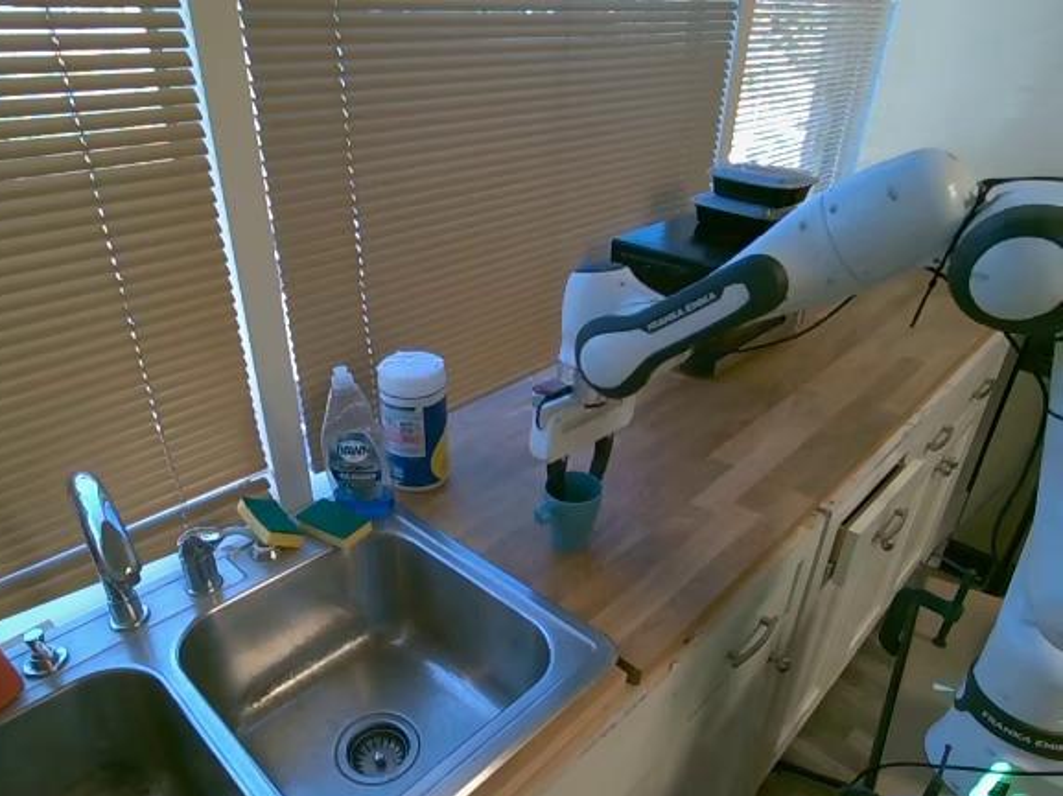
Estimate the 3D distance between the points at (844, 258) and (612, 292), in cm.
28.5
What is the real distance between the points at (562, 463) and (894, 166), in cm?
52.7
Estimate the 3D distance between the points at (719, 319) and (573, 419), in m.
0.287
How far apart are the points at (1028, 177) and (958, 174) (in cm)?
9.4
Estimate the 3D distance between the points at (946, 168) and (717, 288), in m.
0.215
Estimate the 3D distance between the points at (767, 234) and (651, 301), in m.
0.182
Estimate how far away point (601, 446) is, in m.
1.107
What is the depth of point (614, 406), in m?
1.073
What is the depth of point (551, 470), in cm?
106.0
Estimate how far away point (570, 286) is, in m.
0.956
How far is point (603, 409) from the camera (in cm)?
105.7
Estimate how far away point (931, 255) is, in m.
0.699
